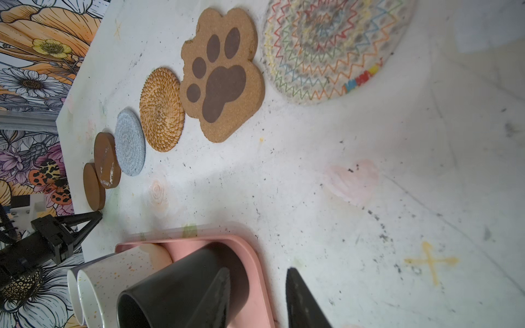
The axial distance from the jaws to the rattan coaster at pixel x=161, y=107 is 20.9 centimetres.
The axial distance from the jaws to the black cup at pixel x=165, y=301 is 2.6 centimetres.
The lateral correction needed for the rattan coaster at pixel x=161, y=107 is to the left.
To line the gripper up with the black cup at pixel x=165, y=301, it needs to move 7.1 centimetres to the left.
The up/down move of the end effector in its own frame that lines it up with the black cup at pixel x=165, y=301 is 6.1 centimetres down.
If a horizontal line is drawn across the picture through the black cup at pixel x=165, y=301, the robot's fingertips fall above it.
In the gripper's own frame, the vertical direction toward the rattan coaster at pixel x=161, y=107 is up.
